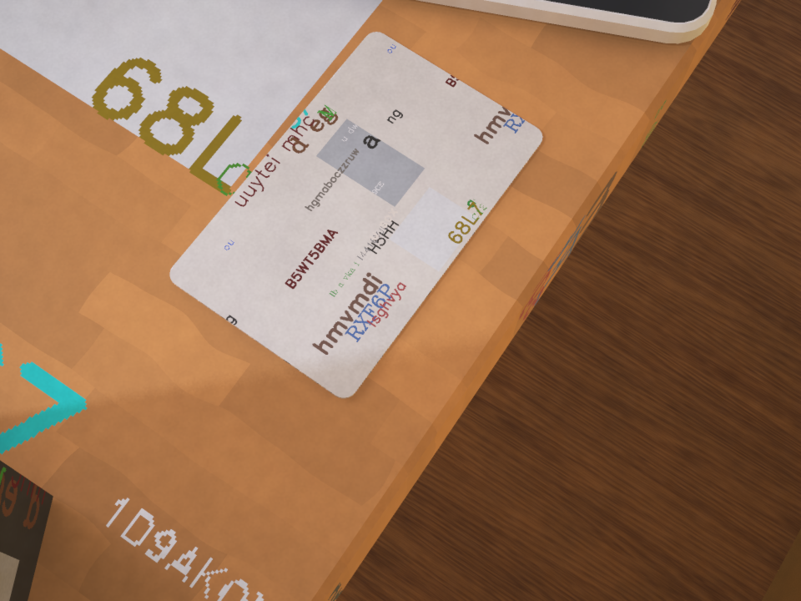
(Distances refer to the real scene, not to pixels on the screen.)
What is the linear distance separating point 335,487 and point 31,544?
6.6 cm

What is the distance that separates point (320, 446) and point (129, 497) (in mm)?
44

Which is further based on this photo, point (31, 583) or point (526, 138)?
point (526, 138)

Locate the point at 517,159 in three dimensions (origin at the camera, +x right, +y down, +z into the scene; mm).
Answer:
(29, -35, 279)

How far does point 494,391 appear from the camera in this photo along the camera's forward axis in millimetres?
968

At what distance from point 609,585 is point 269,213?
0.717m

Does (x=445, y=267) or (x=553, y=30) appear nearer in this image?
(x=445, y=267)

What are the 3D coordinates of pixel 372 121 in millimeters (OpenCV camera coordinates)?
(-7, -45, 282)

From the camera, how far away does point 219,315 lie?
0.264 m

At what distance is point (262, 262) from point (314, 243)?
0.044 feet

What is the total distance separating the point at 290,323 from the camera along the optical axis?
0.864 feet

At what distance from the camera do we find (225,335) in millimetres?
263

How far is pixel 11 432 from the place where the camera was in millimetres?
254

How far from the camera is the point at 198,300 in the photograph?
265mm

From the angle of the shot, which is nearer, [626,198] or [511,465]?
[511,465]

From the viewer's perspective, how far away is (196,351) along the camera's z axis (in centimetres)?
26.1

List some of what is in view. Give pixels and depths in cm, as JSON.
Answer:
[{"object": "card", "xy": [356, 213], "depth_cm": 27.4}]

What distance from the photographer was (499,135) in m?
0.282
